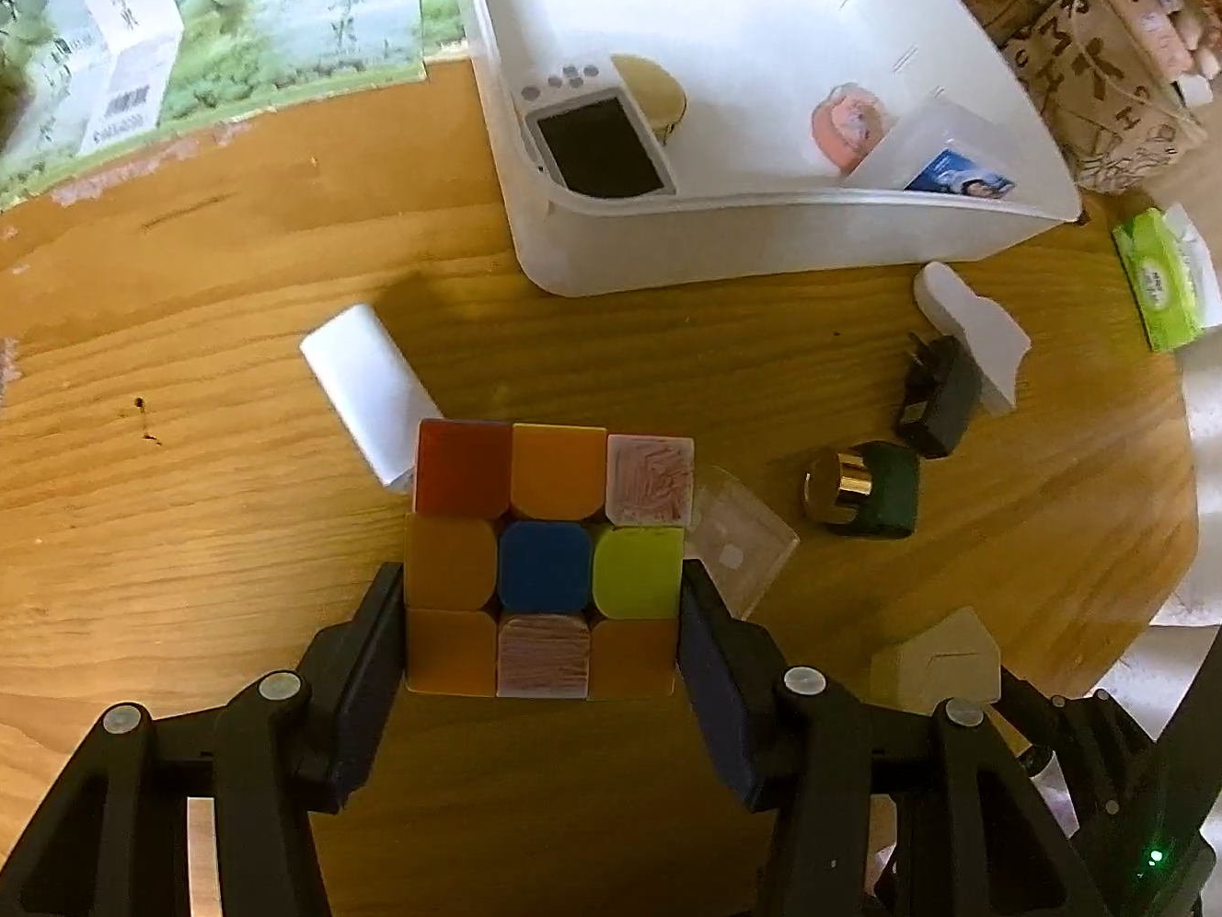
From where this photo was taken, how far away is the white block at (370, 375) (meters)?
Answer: roughly 0.169 meters
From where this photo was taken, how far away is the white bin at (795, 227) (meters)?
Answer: roughly 0.177 meters
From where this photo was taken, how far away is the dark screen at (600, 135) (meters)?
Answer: roughly 0.206 meters
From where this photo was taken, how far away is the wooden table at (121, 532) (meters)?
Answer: roughly 0.192 meters
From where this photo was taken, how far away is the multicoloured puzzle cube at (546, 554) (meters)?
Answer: roughly 0.098 meters
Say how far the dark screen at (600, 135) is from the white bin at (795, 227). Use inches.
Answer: roughly 3.4 inches
